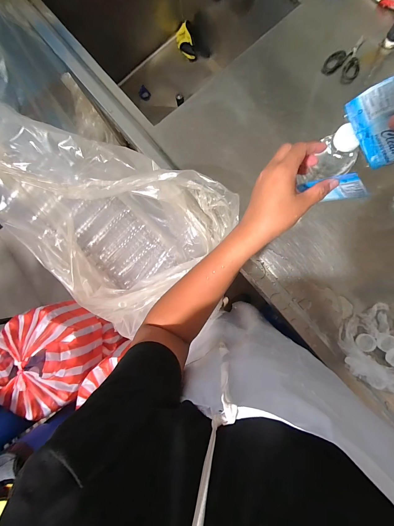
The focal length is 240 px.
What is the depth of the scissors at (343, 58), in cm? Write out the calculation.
Opposite edges: (362, 37), (341, 83)
Actual size across the line of sight ≈ 10.6 cm
Size in pixels = √((362 - 341)² + (83 - 37)²) = 51 px
Distance = focal length × actual size / size in pixels = 240 × 10.6 / 51 = 49.9 cm
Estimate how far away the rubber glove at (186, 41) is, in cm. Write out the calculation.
Opposite edges: (182, 22), (193, 61)
Actual size across the line of sight ≈ 15.4 cm
Size in pixels = √((193 - 182)² + (61 - 22)²) = 41 px
Distance = focal length × actual size / size in pixels = 240 × 15.4 / 41 = 90.1 cm
